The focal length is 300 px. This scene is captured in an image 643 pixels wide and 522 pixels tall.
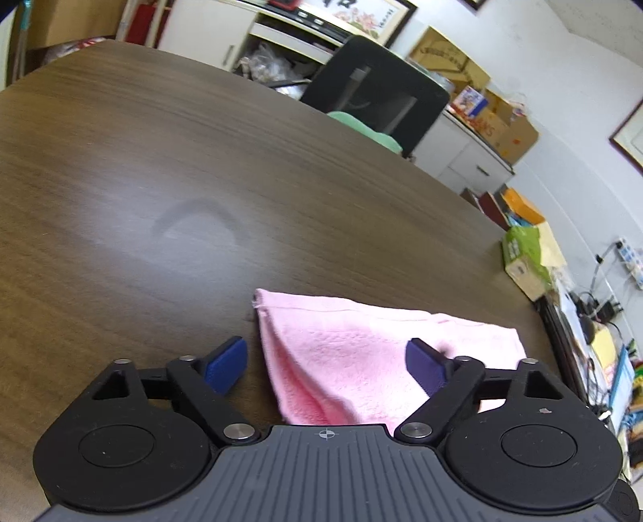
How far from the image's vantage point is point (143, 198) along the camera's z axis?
178mm

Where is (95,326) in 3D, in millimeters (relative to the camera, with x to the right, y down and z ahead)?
(-121, 28, 118)

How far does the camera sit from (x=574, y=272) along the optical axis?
3.511 ft

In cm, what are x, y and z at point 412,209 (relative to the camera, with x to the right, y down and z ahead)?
(11.2, -8.6, 39.2)

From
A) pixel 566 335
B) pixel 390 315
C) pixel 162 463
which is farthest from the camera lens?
pixel 566 335

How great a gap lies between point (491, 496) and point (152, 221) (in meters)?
0.214

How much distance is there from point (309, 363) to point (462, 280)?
26.2cm

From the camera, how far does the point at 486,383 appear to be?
8.8cm

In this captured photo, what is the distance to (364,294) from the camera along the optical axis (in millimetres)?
240

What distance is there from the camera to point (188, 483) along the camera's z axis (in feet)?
0.143

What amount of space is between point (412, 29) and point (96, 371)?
6.910 feet

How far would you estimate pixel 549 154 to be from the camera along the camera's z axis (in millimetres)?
1303

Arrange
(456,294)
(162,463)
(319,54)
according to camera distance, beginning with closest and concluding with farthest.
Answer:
(162,463)
(456,294)
(319,54)

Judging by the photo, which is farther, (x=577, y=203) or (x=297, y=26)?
(x=577, y=203)

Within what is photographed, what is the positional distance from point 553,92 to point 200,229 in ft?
7.276

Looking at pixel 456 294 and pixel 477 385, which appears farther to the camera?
pixel 456 294

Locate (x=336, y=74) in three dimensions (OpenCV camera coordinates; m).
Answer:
(0.023, -0.696, 0.895)

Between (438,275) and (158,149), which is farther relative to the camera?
(438,275)

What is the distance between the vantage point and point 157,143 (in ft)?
0.706

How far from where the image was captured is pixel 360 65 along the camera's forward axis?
86.9 centimetres

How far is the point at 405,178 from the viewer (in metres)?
0.454

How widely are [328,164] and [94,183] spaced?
25.8 cm

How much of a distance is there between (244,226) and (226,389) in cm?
13.3
